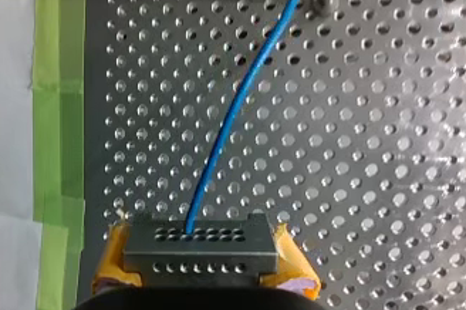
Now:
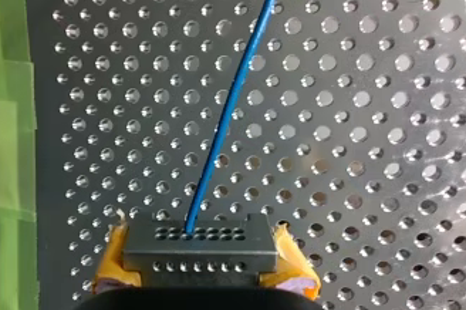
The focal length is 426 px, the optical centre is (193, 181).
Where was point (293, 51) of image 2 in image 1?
[284, 209]
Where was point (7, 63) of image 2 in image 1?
[64, 199]
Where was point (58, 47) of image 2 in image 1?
[105, 191]
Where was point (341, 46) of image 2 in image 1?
[320, 209]
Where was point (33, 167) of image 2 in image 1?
[76, 279]
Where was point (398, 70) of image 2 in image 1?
[362, 230]
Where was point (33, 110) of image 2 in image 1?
[81, 235]
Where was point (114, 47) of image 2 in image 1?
[148, 194]
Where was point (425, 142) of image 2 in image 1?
[385, 285]
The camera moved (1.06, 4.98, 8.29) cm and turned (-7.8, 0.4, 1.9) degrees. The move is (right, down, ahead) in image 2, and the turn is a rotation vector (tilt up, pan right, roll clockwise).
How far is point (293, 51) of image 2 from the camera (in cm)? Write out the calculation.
Same point in image 1: (284, 209)
Lens distortion: small
With the camera's turn undone = (284, 209) rotated by (7.8, -0.4, -1.9) degrees = (281, 148)
Shift in y = 148 - 51 = 97 px
Pixels from centre = 148 - 181 = -33 px
Depth = (focal length · move down - pixels from centre · move ahead) / shift = (426 · 4.98 - (-33) · 8.29) / 97 = (2121.48 - (-273.57)) / 97 = 2395.05 / 97 = 24.7 cm
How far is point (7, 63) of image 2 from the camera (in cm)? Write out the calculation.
Same point in image 1: (64, 199)
Lens distortion: small
With the camera's turn undone = (64, 199) rotated by (7.8, -0.4, -1.9) degrees = (60, 145)
Shift in y = 145 - 63 = 82 px
Pixels from centre = 145 - 181 = -36 px
Depth = (focal length · move down - pixels from centre · move ahead) / shift = (426 · 4.98 - (-36) · 8.29) / 82 = (2121.48 - (-298.44)) / 82 = 2419.92 / 82 = 29.5 cm
